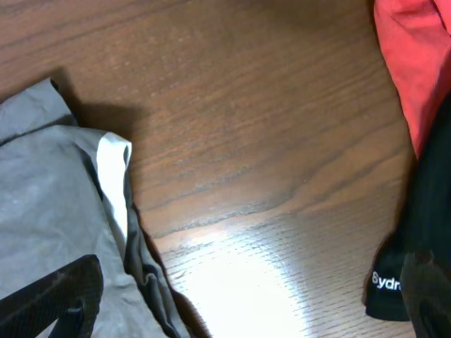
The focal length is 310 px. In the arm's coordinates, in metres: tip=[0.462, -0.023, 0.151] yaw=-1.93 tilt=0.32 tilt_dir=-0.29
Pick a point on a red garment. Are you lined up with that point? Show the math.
Red garment: pixel (432, 31)
Spot straight below the gripper: (254, 189)
Gap right in the picture: about 0.133 m
Gap up in the picture: about 0.124 m
Picture right, in the arm's axes = (cos(yaw), sin(yaw)) = (cos(-1.93), sin(-1.93)) = (-0.352, -0.936)
Picture up, in the arm's axes = (-sin(yaw), cos(yaw)) = (0.936, -0.352)
Move = gap right * picture right + gap up * picture up = 0.133 * (-0.352, -0.936) + 0.124 * (0.936, -0.352) = (0.069, -0.168) m
Goal = tip + move = (0.462, -0.023) + (0.069, -0.168) = (0.531, -0.191) m
Distance to move = sqrt(0.069^2 + (-0.168)^2) = 0.182 m
Lined up (within 0.02 m)? 0.182 >= 0.02, so no
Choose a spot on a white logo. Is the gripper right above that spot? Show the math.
White logo: pixel (390, 283)
Spot straight below the gripper: (254, 189)
Gap right in the picture: about 0.113 m
Gap up in the picture: about -0.077 m
Picture right, in the arm's axes = (cos(yaw), sin(yaw)) = (cos(-1.93), sin(-1.93)) = (-0.352, -0.936)
Picture up, in the arm's axes = (-sin(yaw), cos(yaw)) = (0.936, -0.352)
Move = gap right * picture right + gap up * picture up = 0.113 * (-0.352, -0.936) + (-0.077) * (0.936, -0.352) = (-0.112, -0.079) m
Goal = tip + move = (0.462, -0.023) + (-0.112, -0.079) = (0.350, -0.102) m
Distance to move = sqrt((-0.112)^2 + (-0.079)^2) = 0.137 m
Lined up (within 0.02 m)? 0.137 >= 0.02, so no
